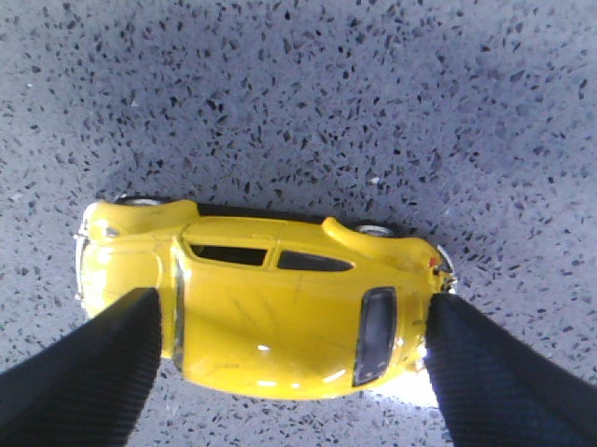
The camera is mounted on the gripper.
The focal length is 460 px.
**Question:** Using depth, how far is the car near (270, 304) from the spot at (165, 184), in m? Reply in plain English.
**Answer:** Straight-line distance, the car near (270, 304) to the spot at (165, 184): 0.058 metres.

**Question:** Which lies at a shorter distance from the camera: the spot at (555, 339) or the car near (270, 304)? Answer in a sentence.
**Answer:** Checking the spot at (555, 339) against the car near (270, 304), the one with less depth is the car near (270, 304).

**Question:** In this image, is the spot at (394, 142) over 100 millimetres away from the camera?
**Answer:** yep

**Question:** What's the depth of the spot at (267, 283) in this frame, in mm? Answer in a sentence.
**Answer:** From the viewpoint of this photo, the spot at (267, 283) is 111 millimetres away.

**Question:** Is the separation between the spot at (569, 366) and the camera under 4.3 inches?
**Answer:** nope

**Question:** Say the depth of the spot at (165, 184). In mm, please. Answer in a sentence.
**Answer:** In camera coordinates, the spot at (165, 184) has a depth of 145 millimetres.

